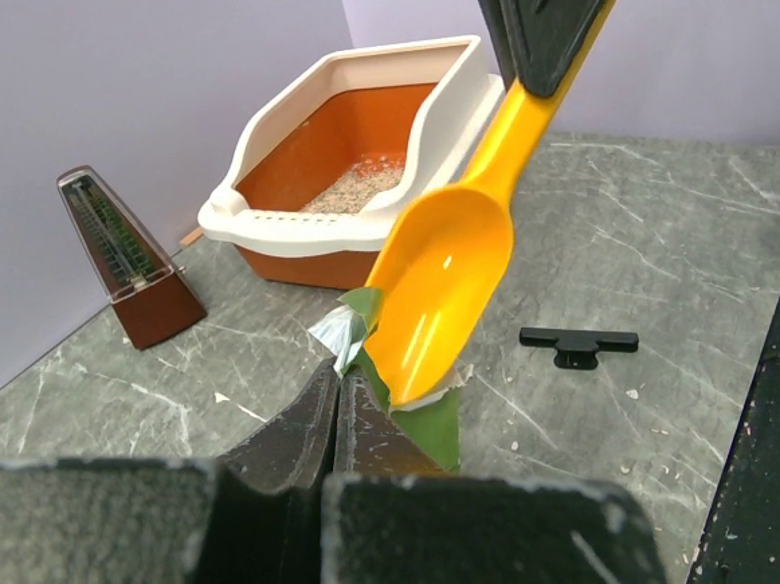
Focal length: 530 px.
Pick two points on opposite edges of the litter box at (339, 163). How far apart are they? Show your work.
Physical size ≈ 38.9 cm
Edge pixels: (250, 265), (452, 38)
Size in pixels = √((452 - 250)² + (265 - 38)²) = 304 px
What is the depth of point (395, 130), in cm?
80.4
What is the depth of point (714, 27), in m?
0.617
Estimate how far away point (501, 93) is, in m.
0.657
